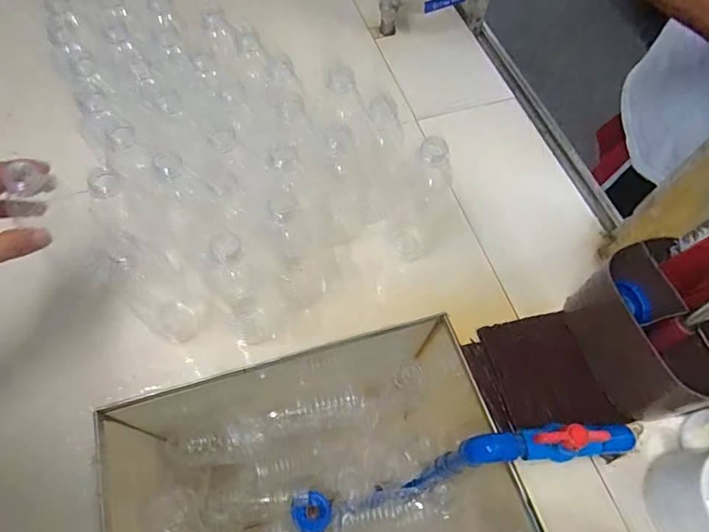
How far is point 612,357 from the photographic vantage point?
1.705 ft

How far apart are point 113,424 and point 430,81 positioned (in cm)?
70.5

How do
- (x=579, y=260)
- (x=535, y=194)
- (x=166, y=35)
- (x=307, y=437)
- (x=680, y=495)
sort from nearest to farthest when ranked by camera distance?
(x=680, y=495) → (x=166, y=35) → (x=579, y=260) → (x=535, y=194) → (x=307, y=437)

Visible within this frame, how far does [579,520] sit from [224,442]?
0.405 m

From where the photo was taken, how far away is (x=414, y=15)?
757mm

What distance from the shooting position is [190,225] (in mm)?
507

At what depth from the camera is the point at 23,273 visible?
0.476 meters

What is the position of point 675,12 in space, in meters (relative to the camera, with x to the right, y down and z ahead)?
(0.462, -0.365, 0.715)

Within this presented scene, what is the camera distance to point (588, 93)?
7.132 ft

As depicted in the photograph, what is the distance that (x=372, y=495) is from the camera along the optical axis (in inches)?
28.63

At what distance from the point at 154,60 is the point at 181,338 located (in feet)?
0.996

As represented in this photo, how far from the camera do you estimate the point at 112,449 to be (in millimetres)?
502

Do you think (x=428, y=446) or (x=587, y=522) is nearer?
(x=587, y=522)

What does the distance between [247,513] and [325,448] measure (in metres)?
0.154

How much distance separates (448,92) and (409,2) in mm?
156

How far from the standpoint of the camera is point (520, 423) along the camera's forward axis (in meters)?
0.486

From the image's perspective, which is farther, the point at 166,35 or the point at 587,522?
the point at 166,35

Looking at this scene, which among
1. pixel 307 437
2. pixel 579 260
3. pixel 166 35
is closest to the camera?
pixel 166 35

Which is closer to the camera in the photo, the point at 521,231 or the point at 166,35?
the point at 166,35

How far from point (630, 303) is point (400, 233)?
25.3 centimetres

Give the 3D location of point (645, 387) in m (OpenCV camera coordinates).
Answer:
(0.297, 0.125, 0.506)

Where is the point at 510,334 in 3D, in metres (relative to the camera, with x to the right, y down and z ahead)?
(0.174, 0.076, 0.544)

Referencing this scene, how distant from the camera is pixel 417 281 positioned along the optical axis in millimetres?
593
